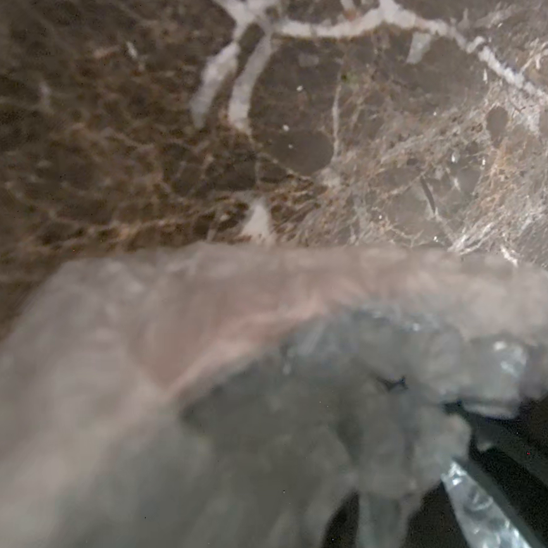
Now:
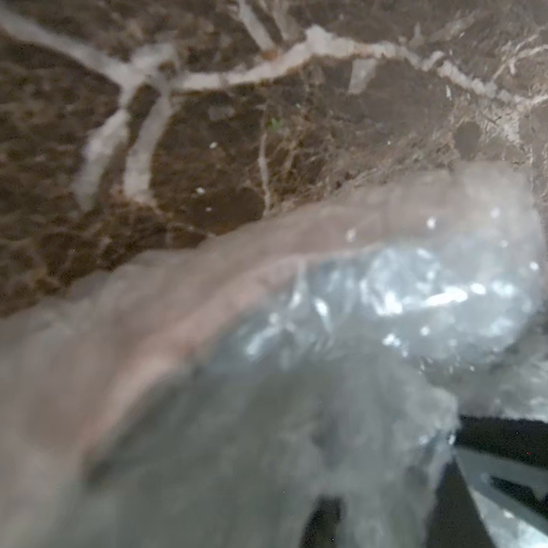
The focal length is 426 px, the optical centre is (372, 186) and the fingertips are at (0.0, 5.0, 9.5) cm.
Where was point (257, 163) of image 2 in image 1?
[331, 112]
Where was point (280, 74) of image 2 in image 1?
[356, 34]
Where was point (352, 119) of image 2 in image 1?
[408, 86]
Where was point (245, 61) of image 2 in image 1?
[331, 17]
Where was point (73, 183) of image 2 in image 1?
[190, 101]
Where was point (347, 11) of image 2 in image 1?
out of view
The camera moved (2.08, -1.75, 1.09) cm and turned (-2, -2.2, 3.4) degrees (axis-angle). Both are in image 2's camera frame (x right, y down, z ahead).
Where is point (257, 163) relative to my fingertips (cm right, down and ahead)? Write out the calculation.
Same point in image 1: (331, 112)
Lens distortion: small
Without the rotation = (331, 112) rotated by (2, 2.2, -3.4) degrees = (342, 99)
Parallax in x = 342 - 257 = 85 px
Pixels from centre = 342 - 372 = -30 px
Depth = (focal length * move right - pixels from centre * move ahead) / parallax = (426 * 2.08 - (-30) * 1.09) / 85 = (886.08 - (-32.7)) / 85 = 918.78 / 85 = 10.8 cm
Right of the camera = (x - centre x) * depth / focal length = (257 - 372) * 10.8 / 426 = -2.9 cm
Down from the camera = (y - centre y) * depth / focal length = (163 - 186) * 10.8 / 426 = -0.6 cm
Offset = (right, down, depth) - fingertips = (-2.9, -0.6, 10.8) - (0.0, 5.0, 9.5) = (-2.9, -5.6, 1.3) cm
Between the fingers? no
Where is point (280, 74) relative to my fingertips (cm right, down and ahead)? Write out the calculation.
Same point in image 1: (356, 34)
Lens distortion: small
Without the rotation = (356, 34) rotated by (2, 2.2, -3.4) degrees = (363, 18)
Parallax in x = 363 - 280 = 83 px
Pixels from centre = 363 - 372 = -9 px
Depth = (focal length * move right - pixels from centre * move ahead) / parallax = (426 * 2.08 - (-9) * 1.09) / 83 = (886.08 - (-9.81)) / 83 = 895.89 / 83 = 10.8 cm
Right of the camera = (x - centre x) * depth / focal length = (280 - 372) * 10.8 / 426 = -2.3 cm
Down from the camera = (y - centre y) * depth / focal length = (74 - 186) * 10.8 / 426 = -2.8 cm
Offset = (right, down, depth) - fingertips = (-2.3, -2.8, 10.8) - (0.0, 5.0, 9.5) = (-2.3, -7.8, 1.3) cm
Between the fingers? no
